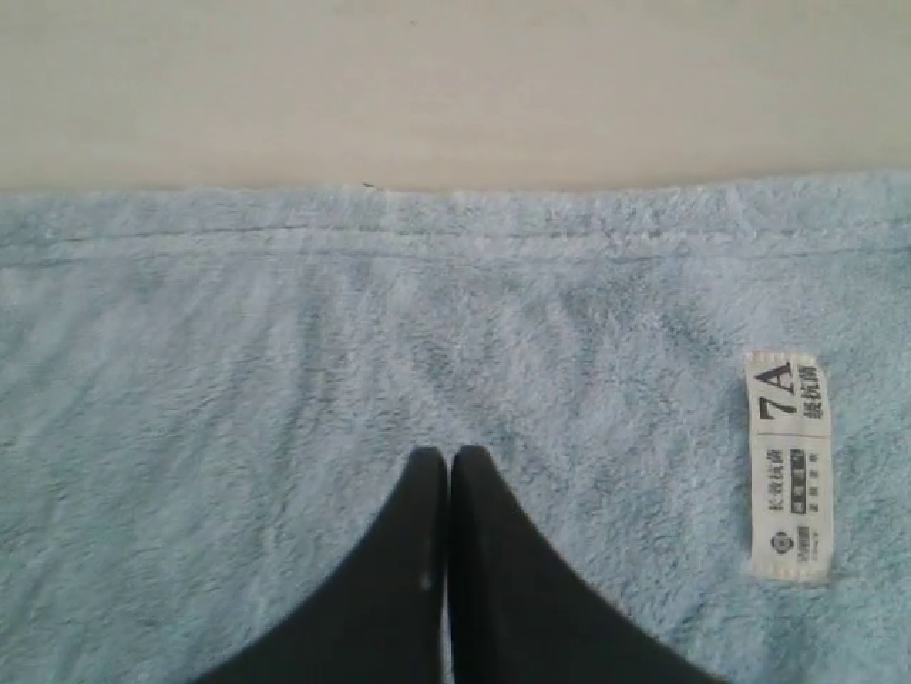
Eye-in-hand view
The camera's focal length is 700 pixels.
Q: open gripper how much for the white label located at column 786, row 465 in mm? Just the number.
A: 21
Q: Can you tell how far the white label located at column 786, row 465 is from the camera in mm? Just the number.
A: 187
Q: Estimate the physical length of the white label located at column 786, row 465 from the picture. In mm, please. Just the number.
A: 59
